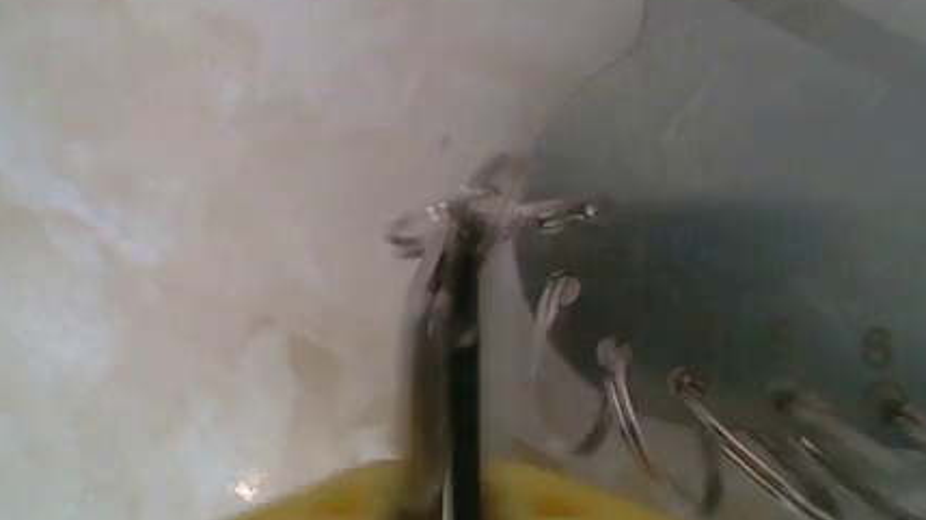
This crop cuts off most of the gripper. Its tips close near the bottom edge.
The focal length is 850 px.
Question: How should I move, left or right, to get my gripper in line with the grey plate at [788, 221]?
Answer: Right

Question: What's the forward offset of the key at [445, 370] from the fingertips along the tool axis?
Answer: 29 mm

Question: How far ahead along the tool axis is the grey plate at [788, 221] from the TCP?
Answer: 25 mm

